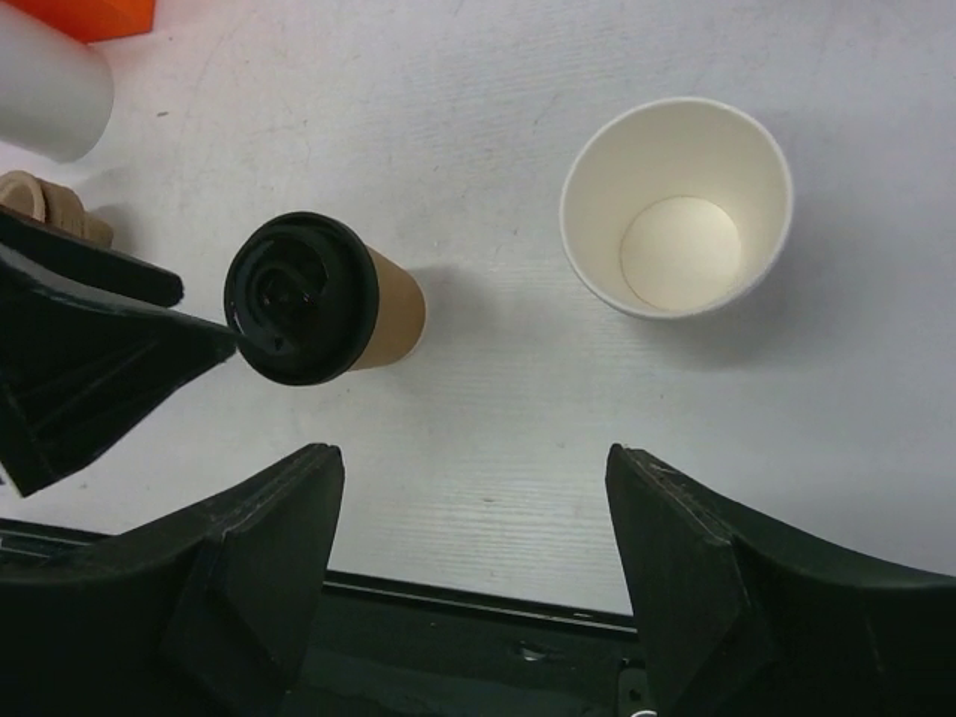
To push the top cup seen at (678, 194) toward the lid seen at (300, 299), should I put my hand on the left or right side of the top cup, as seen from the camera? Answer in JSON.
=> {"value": "right"}
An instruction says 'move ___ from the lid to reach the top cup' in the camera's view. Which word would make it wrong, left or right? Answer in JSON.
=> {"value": "left"}
